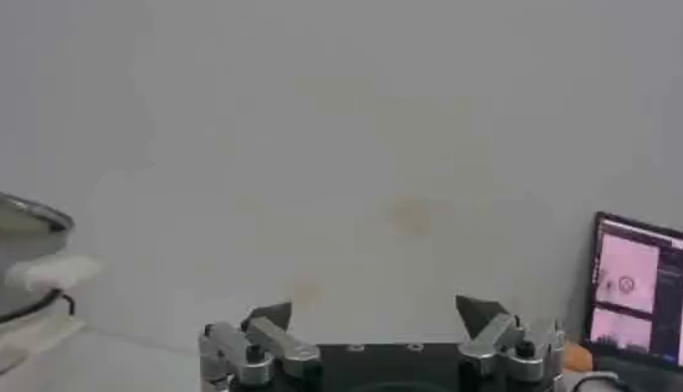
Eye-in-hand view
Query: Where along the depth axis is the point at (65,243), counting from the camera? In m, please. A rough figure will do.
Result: 0.41 m
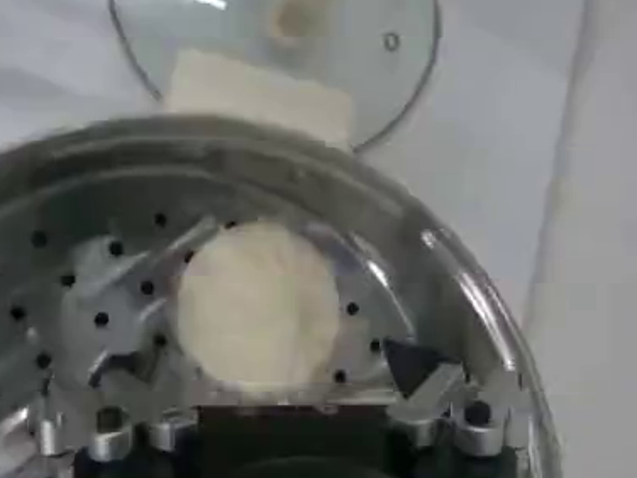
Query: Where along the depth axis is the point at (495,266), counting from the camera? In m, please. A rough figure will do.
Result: 0.50 m
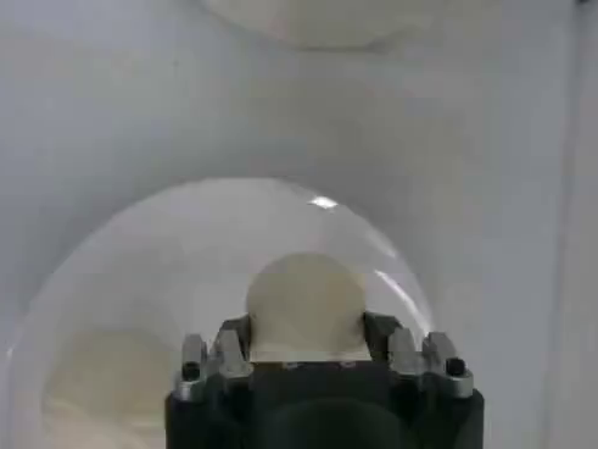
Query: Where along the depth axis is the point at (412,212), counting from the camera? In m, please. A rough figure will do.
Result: 0.33 m
